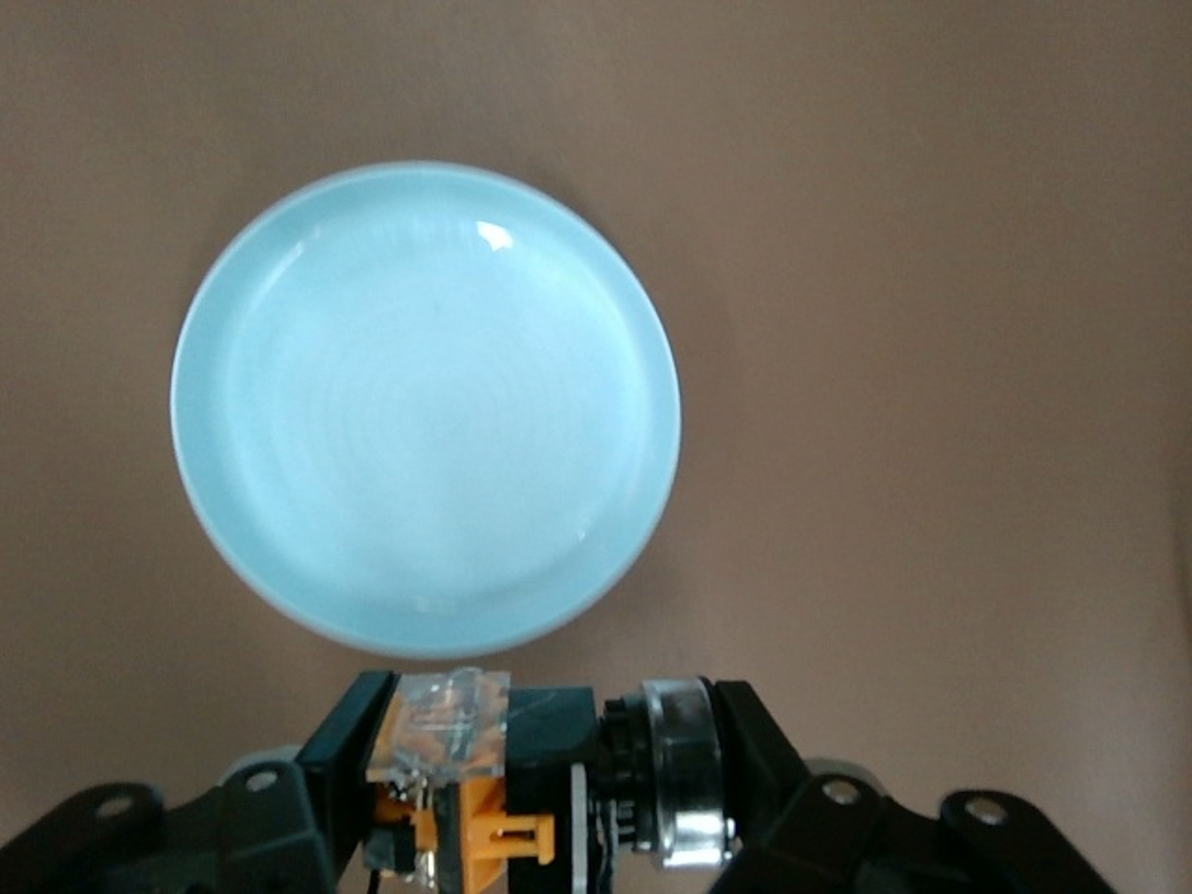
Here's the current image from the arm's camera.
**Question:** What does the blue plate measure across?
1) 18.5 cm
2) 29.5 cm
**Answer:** 1) 18.5 cm

